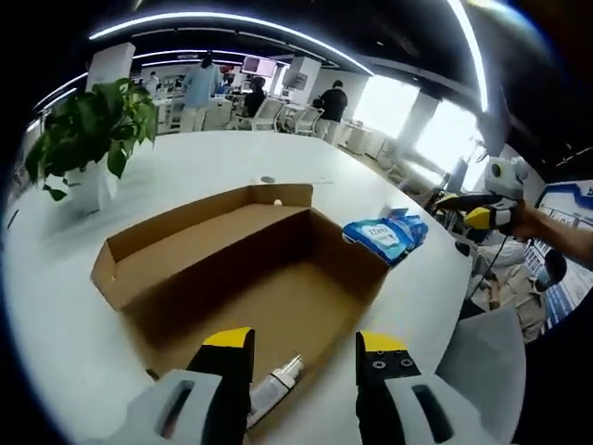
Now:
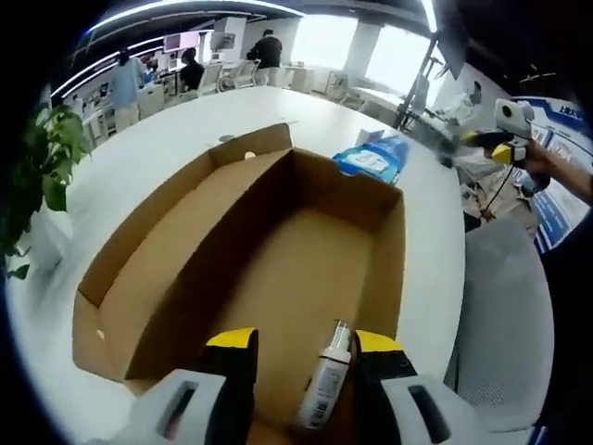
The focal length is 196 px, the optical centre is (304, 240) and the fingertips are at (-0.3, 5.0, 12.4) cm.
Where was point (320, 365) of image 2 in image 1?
[265, 380]
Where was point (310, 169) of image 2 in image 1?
[321, 229]
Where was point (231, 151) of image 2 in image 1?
[265, 194]
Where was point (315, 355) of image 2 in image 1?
[267, 371]
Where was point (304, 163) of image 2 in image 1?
[316, 223]
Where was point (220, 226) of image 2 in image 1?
[225, 250]
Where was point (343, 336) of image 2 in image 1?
[295, 367]
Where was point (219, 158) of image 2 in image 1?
[255, 196]
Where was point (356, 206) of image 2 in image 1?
[348, 270]
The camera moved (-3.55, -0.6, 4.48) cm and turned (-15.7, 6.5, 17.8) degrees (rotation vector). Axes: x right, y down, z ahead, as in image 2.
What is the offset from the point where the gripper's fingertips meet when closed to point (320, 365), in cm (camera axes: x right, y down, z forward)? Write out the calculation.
In image 1: (265, 380)
Lens distortion: too large to triangulate
Depth by eye: about 14.9 cm
Right of the camera: about 1.4 cm
Down from the camera: about 11.2 cm
From the fingertips = (right, down, depth) - fingertips = (1.4, 11.2, 14.9) - (-0.3, 5.0, 12.4) = (1.7, 6.2, 2.5) cm
Between the fingers? no
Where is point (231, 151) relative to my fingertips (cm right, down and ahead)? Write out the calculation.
In image 1: (265, 194)
Lens distortion: too large to triangulate
Depth by eye: about 26.0 cm
Right of the camera: about -11.1 cm
Down from the camera: about -13.4 cm
From the fingertips = (right, down, depth) - fingertips = (-11.1, -13.4, 26.0) - (-0.3, 5.0, 12.4) = (-10.8, -18.4, 13.6) cm
Between the fingers? no
